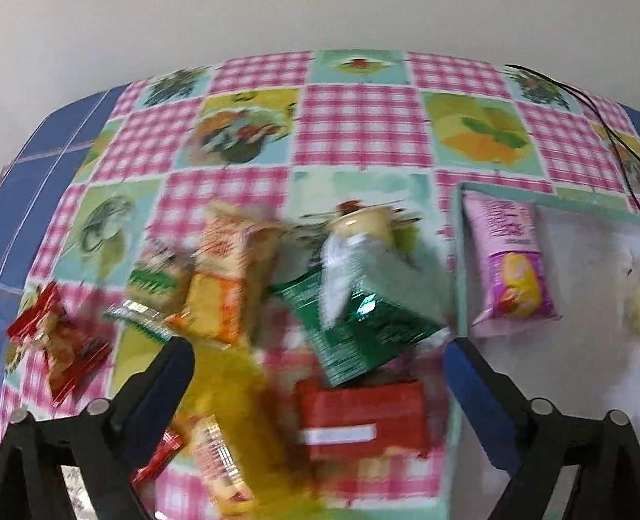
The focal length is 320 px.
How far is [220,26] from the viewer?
325 millimetres

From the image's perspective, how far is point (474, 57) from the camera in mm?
326

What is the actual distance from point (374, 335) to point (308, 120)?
0.701 feet

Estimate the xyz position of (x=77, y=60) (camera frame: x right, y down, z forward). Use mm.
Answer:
(-425, -347, 352)

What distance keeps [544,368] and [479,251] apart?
94 mm

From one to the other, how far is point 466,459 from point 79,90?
736 mm

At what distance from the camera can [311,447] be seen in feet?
0.47

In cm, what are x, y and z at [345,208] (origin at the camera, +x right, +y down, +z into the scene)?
(2.0, -3.9, 24.0)

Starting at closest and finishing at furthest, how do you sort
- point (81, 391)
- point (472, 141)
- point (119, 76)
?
1. point (81, 391)
2. point (472, 141)
3. point (119, 76)

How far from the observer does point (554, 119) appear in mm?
269

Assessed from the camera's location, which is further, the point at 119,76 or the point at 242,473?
the point at 119,76

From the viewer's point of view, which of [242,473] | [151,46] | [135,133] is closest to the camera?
[242,473]

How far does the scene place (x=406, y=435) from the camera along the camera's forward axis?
0.470ft

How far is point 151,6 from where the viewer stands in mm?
292

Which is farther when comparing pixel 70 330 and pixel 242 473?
pixel 70 330

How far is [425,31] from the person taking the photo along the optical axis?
1.017ft

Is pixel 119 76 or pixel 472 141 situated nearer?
pixel 472 141

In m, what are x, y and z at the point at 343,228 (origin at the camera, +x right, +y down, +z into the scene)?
(0.014, -0.018, 0.185)

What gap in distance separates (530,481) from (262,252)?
0.18 meters

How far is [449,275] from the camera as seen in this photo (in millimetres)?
207

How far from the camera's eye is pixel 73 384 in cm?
17.6

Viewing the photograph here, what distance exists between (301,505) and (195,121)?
0.35m

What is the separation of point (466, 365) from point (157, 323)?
0.597 feet
